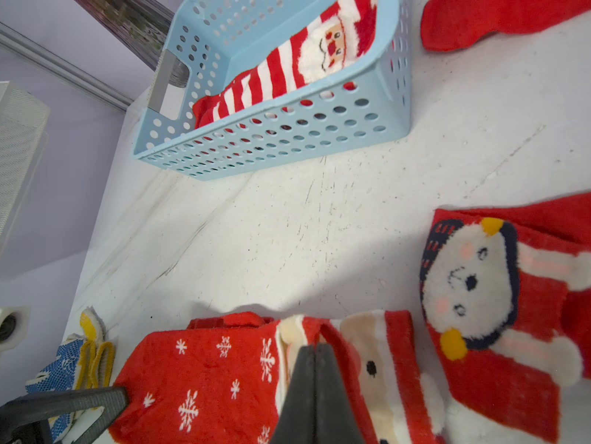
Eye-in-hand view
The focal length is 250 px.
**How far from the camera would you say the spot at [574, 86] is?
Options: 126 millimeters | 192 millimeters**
126 millimeters

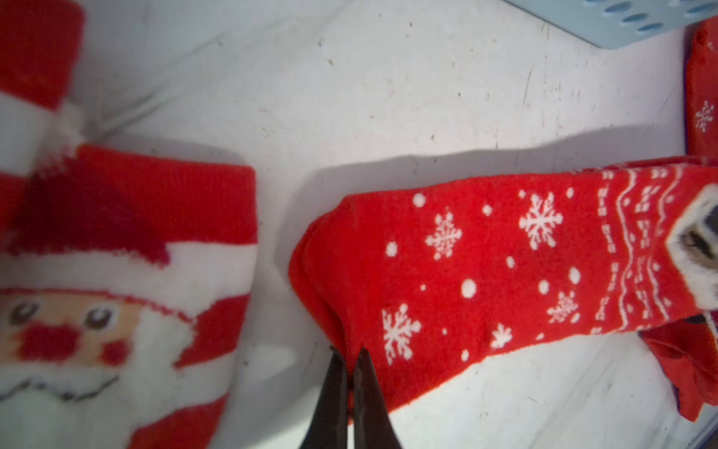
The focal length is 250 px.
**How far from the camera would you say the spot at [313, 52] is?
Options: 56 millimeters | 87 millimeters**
87 millimeters

